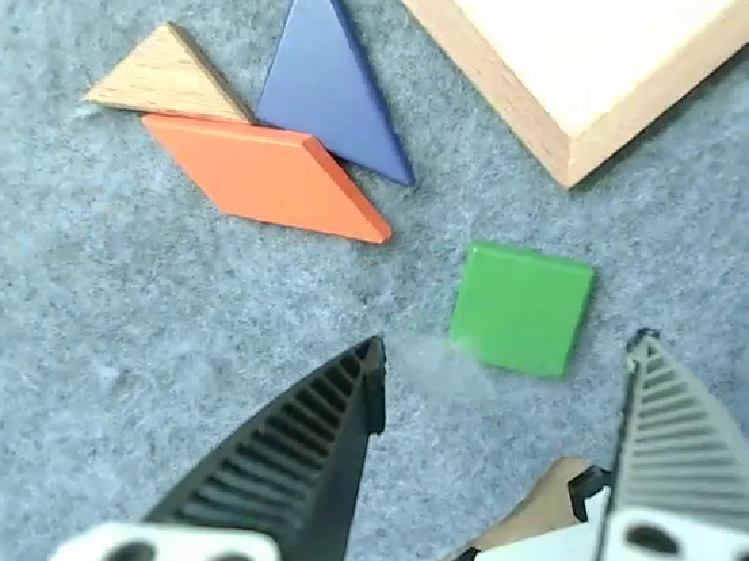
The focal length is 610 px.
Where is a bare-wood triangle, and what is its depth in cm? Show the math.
Position in the image: (172, 75)
Edges: (168, 113), (178, 26)
Size in pixels = √((178 − 168)² + (113 − 26)²) = 88 px
Real size ≈ 2.3 cm
Distance from the camera = focal length × real size ÷ size in pixels = 610 × 2.3 ÷ 88 = 15.9 cm
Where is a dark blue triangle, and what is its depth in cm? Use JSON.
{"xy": [329, 75], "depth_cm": 16.0}
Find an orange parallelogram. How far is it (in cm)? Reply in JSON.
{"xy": [267, 176], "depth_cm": 16.3}
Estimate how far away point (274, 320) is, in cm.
18.7
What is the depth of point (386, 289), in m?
0.180
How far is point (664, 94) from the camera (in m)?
0.153
